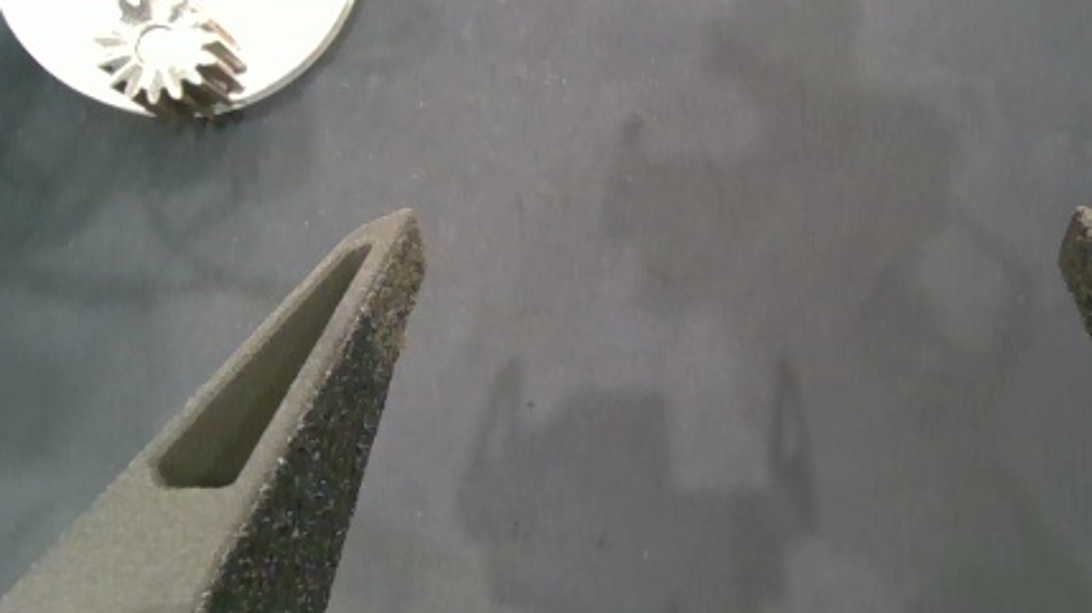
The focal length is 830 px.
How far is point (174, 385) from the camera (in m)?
0.306
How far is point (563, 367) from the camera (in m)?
0.318
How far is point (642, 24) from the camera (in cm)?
33.6
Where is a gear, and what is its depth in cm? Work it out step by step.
Location: (171, 59)
Opposite edges: (122, 22), (230, 99)
Apparent size = sqrt((230 - 122)^2 + (99 - 22)^2) = 133 px
Actual size ≈ 4.6 cm
Distance = focal length * actual size / apparent size = 830 * 4.6 / 133 = 28.7 cm
